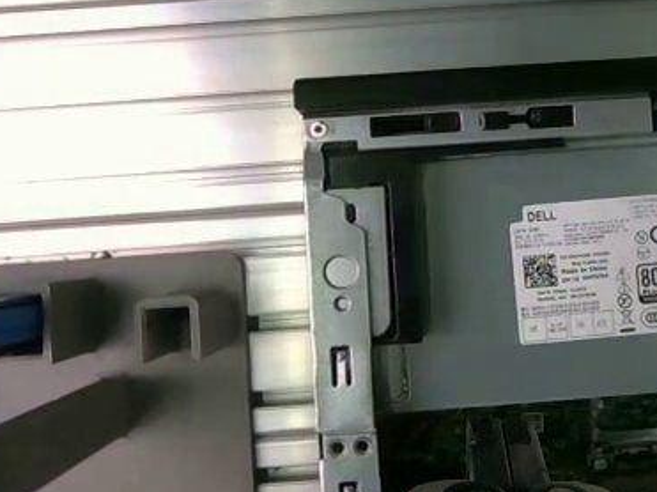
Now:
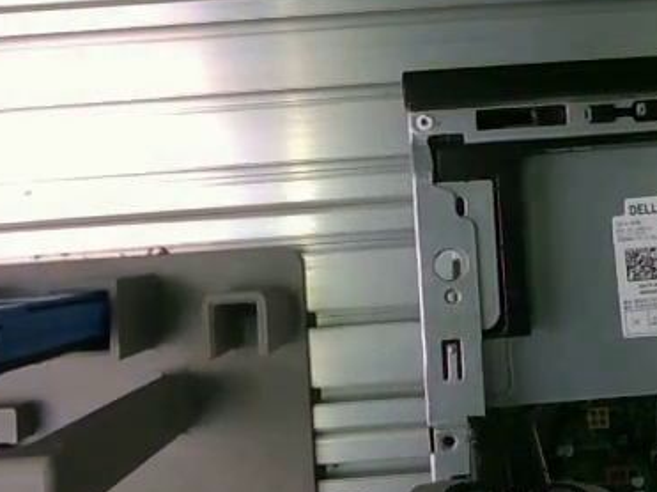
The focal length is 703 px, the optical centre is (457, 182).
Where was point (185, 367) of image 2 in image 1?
[124, 370]
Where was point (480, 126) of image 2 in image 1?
[374, 133]
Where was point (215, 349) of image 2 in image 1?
[148, 353]
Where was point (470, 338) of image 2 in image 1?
[359, 345]
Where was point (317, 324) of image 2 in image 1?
[259, 328]
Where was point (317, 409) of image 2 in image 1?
[258, 413]
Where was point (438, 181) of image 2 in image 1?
[329, 188]
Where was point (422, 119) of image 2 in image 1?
[316, 126]
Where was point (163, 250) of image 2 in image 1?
[106, 254]
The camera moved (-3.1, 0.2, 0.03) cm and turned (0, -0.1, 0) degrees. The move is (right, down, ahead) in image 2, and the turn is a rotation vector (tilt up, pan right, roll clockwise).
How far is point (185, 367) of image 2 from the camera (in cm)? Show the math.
Match in image 1: (124, 370)
Lens distortion: small
With the camera's turn undone = (124, 370) rotated by (0, 0.1, 0) degrees = (126, 370)
Parallax in x = 126 - 185 = -59 px
Pixels from centre = 126 - 457 = -331 px
Depth = (focal length * move right - pixels from centre * move ahead) / parallax = (703 * (-3.1) - (-331) * 0.03) / (-59) = (-2179.3 - (-9.93)) / (-59) = -2169.37 / (-59) = 36.8 cm
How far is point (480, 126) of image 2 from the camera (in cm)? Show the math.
Match in image 1: (374, 133)
Lens distortion: small
With the camera's turn undone = (374, 133) rotated by (0, 0.1, 0) degrees = (375, 133)
Parallax in x = 375 - 480 = -105 px
Pixels from centre = 375 - 457 = -82 px
Depth = (focal length * move right - pixels from centre * move ahead) / parallax = (703 * (-3.1) - (-82) * 0.03) / (-105) = (-2179.3 - (-2.46)) / (-105) = -2176.84 / (-105) = 20.7 cm
